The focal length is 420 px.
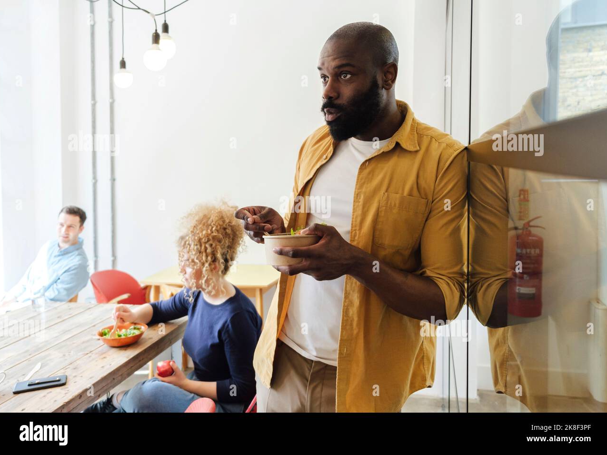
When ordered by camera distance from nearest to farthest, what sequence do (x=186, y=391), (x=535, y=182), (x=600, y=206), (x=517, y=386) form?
(x=600, y=206) → (x=535, y=182) → (x=517, y=386) → (x=186, y=391)

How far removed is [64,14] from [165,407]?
12.0 ft

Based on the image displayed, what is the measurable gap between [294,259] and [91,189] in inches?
138

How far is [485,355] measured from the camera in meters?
0.86

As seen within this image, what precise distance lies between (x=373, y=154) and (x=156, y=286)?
2.36m

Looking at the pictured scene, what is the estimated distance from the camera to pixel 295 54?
11.1ft

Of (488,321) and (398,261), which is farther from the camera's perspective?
(398,261)

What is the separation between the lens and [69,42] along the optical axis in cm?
369

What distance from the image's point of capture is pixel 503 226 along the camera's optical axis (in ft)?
2.35

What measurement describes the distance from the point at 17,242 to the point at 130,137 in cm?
134

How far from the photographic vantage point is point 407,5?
317 cm

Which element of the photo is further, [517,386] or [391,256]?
[391,256]

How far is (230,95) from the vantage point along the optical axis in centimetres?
352

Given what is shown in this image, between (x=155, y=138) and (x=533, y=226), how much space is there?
3.57 metres

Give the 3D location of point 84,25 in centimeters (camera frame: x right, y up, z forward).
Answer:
(-194, 179, 371)

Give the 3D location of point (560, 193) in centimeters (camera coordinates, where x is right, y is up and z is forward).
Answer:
(27, 4, 44)

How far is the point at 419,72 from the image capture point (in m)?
2.74

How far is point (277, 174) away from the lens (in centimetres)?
348

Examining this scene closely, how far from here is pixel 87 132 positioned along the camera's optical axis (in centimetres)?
374

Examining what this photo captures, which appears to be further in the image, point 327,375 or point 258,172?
point 258,172

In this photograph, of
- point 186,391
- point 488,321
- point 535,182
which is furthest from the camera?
point 186,391

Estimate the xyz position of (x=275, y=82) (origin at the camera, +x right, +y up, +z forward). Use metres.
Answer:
(-0.23, 1.20, 3.44)

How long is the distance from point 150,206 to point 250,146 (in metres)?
1.05
